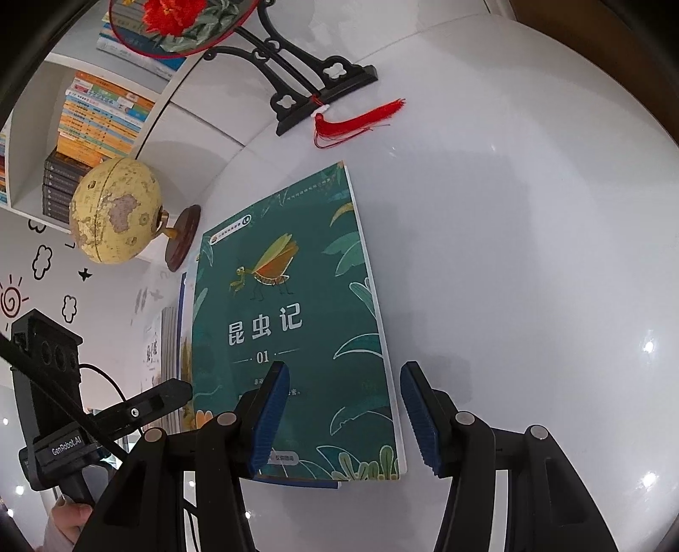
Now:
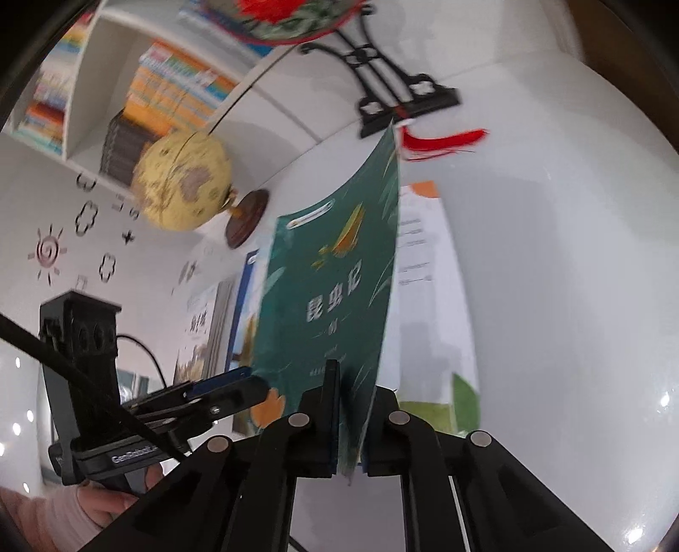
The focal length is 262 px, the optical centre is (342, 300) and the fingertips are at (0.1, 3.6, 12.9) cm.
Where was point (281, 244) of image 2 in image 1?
[205, 262]
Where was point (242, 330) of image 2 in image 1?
[180, 356]
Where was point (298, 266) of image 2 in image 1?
[220, 286]
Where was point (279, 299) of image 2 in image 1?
[206, 322]
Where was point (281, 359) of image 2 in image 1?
[213, 382]
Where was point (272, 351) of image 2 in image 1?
[205, 375]
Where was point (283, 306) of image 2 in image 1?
[210, 328]
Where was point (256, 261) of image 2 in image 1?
[186, 283]
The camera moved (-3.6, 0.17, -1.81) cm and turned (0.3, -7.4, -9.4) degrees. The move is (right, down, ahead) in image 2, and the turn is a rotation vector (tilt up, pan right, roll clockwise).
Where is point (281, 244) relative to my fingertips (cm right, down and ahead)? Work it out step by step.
Match in image 1: (205, 262)
Lens distortion: too large to triangulate
Depth ≈ 23.8 cm
Right of the camera ≈ -5.8 cm
Down from the camera ≈ -5.3 cm
Offset = (right, down, depth) − fingertips = (-5.8, -5.3, 23.8) − (0.1, 3.6, 12.9) = (-5.9, -8.9, 10.9) cm
Is that point where the fingertips would close? no
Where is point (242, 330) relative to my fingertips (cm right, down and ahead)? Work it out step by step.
Match in image 1: (180, 356)
Lens distortion: too large to triangulate
Depth ≈ 29.4 cm
Right of the camera ≈ -11.9 cm
Down from the camera ≈ 3.6 cm
Offset = (right, down, depth) − fingertips = (-11.9, 3.6, 29.4) − (0.1, 3.6, 12.9) = (-12.0, 0.0, 16.5) cm
Is that point where the fingertips would close? no
